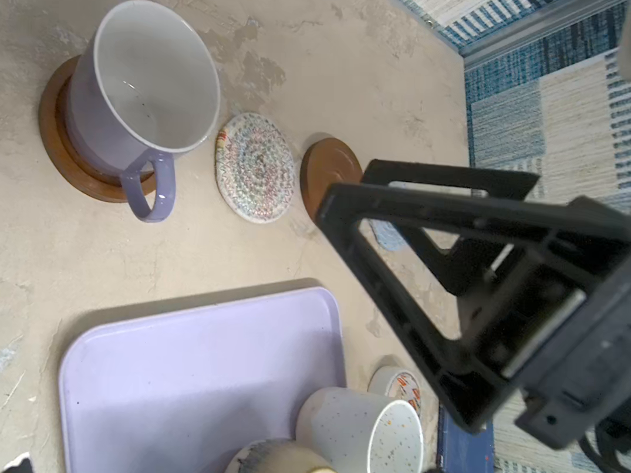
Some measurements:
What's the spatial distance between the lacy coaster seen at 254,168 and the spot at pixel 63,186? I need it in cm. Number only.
18.7
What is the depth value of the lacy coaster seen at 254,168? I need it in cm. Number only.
40.1
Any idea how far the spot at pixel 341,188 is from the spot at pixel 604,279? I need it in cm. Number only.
7.0
